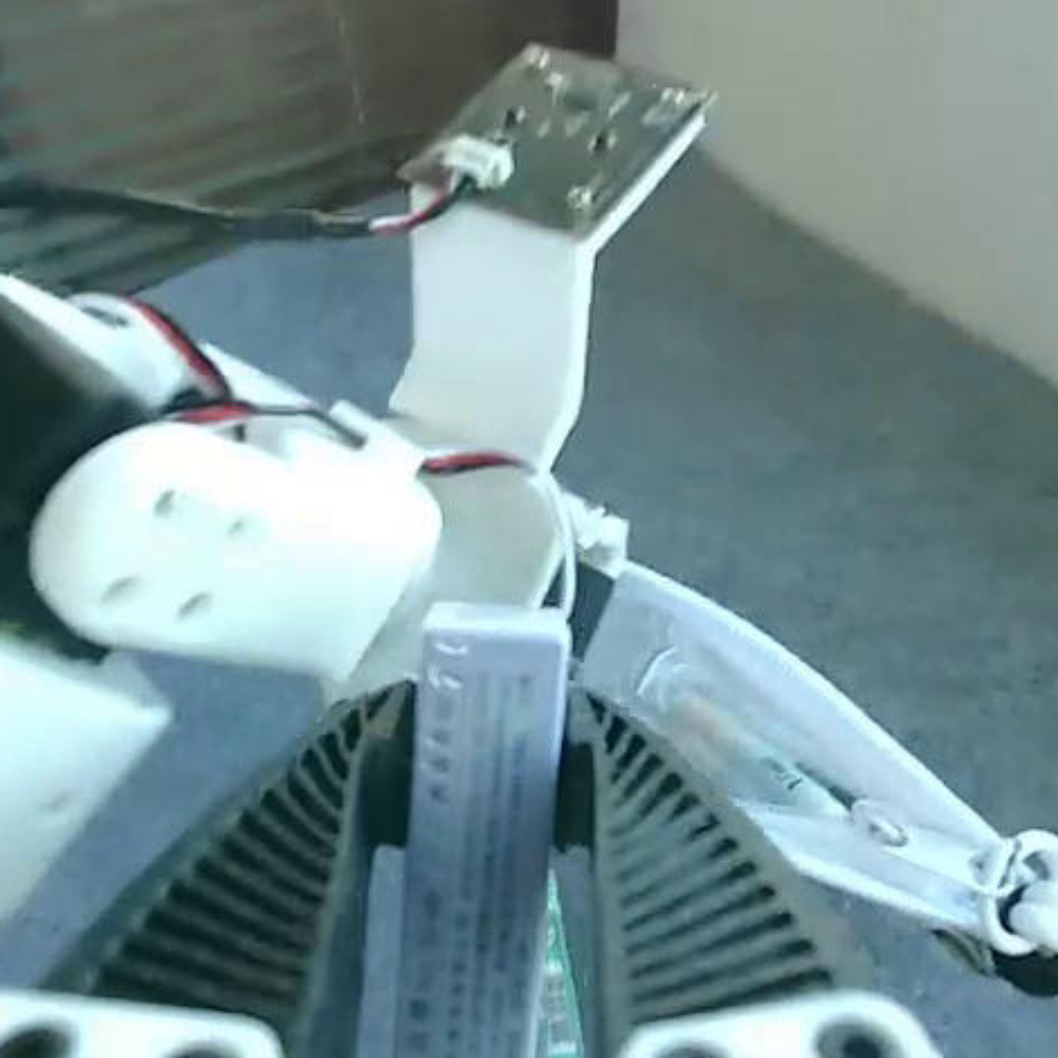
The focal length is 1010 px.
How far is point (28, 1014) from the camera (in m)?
0.07
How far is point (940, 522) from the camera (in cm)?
47.7
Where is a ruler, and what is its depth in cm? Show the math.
Location: (468, 926)
Opposite edges: (407, 829), (550, 838)
Span in pixels = √((550 − 407)² + (838 − 829)²) = 143 px
Real span ≈ 1.6 cm
Distance from the camera = focal length × real span / span in pixels = 1010 × 1.6 / 143 = 11.3 cm
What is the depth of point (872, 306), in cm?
58.3
